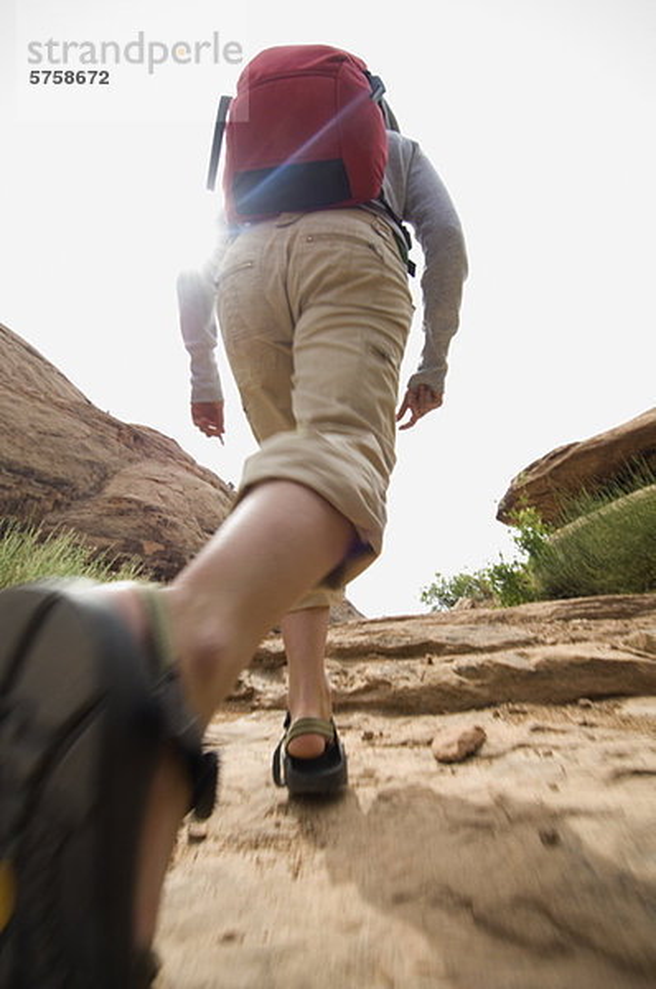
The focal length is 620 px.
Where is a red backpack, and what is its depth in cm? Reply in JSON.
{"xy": [300, 134], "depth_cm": 116.1}
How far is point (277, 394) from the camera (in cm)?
133.5
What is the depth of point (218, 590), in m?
0.68
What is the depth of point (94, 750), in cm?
54.7
